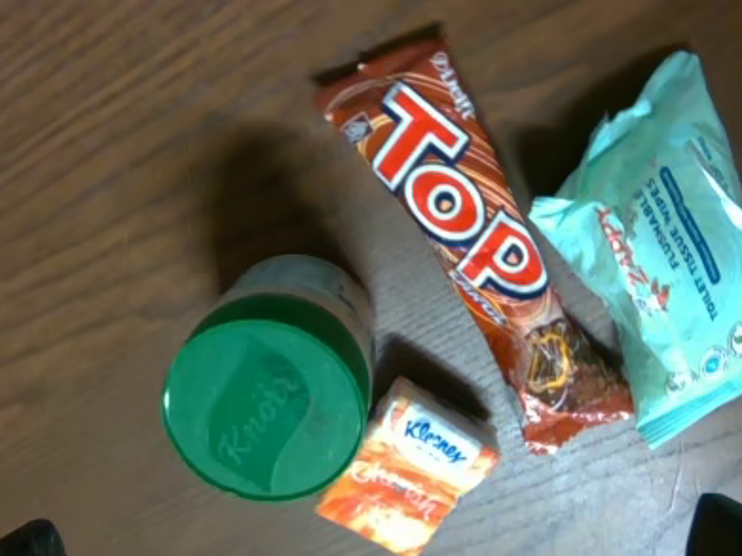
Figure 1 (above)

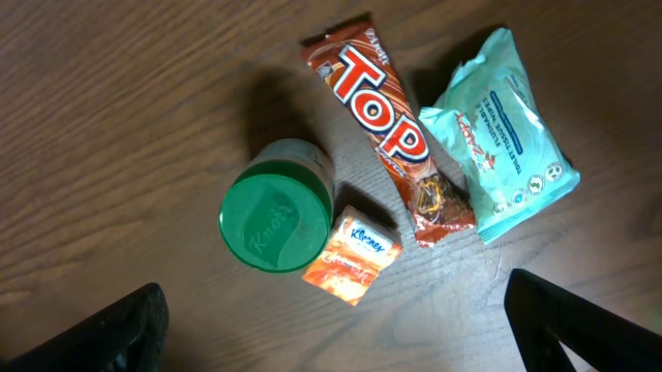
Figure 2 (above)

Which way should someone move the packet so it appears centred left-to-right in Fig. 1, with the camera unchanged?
Left.

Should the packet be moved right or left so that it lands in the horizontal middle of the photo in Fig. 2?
Left.

